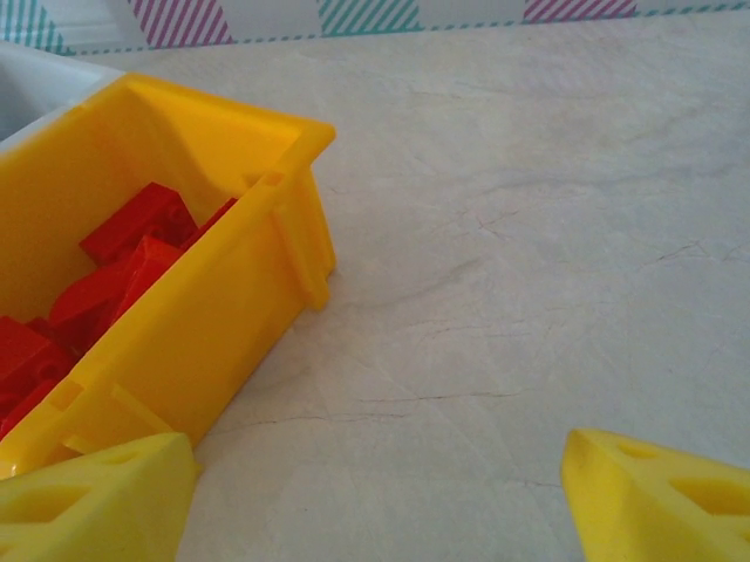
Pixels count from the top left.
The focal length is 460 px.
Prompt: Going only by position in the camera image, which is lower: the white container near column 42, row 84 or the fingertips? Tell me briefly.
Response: The fingertips are lower in the camera image.

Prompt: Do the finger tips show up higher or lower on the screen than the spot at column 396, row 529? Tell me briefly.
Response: In the camera image, the finger tips appear higher than the spot at column 396, row 529.

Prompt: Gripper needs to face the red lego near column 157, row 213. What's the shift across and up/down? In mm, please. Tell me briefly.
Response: 105 mm left and 4 mm up in the tool frame.

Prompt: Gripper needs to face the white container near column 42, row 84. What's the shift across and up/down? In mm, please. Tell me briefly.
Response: 189 mm left and 59 mm up in the tool frame.

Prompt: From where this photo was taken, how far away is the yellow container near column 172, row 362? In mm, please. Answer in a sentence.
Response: That's 142 mm.

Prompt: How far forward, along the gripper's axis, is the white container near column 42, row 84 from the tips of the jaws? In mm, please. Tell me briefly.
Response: Estimated 215 mm.

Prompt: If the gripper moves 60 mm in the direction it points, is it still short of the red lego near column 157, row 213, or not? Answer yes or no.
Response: yes

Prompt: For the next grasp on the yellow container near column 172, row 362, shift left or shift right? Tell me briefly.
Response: Left, that's it.

